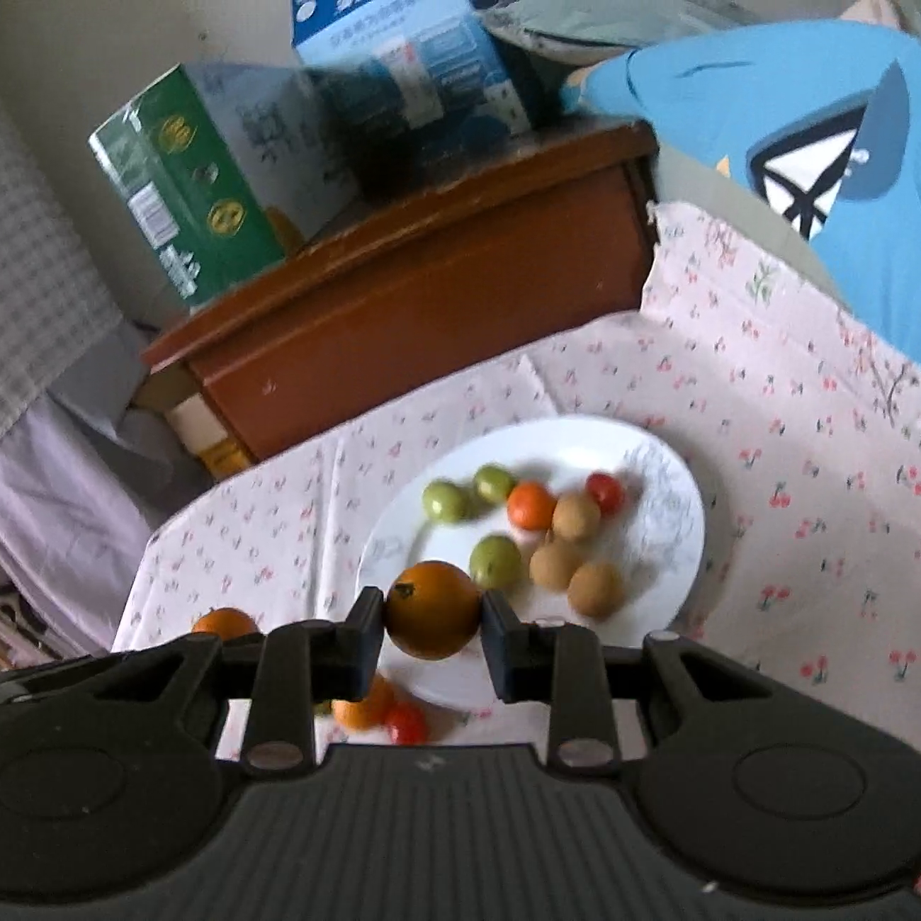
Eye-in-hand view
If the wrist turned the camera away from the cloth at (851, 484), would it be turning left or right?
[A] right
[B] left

B

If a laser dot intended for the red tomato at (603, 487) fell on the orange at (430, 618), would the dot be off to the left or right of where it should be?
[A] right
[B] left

B

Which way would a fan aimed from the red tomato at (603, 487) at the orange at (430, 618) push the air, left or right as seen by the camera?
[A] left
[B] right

A

